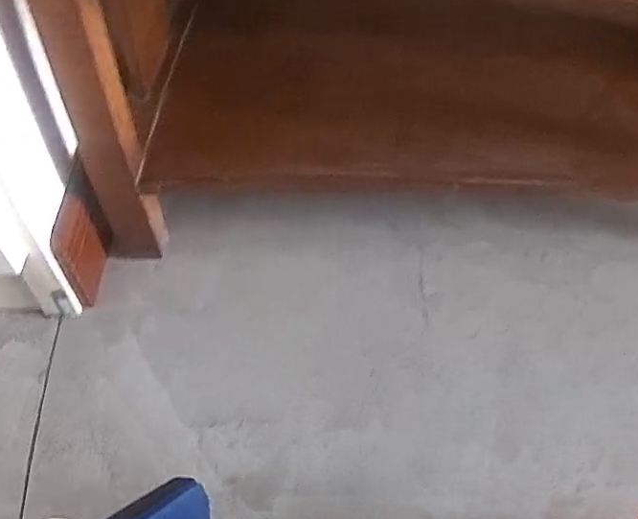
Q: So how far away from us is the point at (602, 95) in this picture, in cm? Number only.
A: 57.8
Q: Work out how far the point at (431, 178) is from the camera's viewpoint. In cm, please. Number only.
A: 53.2
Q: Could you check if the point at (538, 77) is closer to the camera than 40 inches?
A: Yes
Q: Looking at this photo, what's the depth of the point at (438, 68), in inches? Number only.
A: 23.7
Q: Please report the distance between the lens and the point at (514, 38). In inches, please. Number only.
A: 24.7
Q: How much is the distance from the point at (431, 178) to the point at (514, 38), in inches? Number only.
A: 7.7
